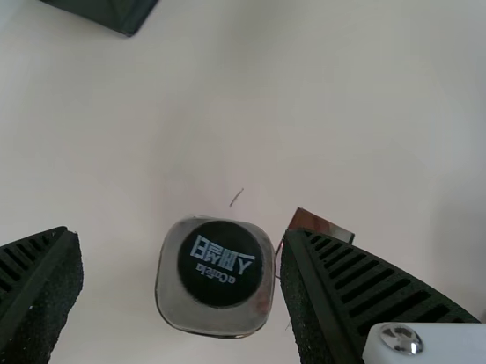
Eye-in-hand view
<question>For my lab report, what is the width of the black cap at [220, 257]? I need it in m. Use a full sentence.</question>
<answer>From the image, the width of the black cap at [220, 257] is estimated at 0.04 m.</answer>
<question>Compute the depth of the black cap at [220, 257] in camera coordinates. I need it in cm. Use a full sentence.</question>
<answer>From the viewpoint of this photo, the black cap at [220, 257] is 15 cm away.</answer>
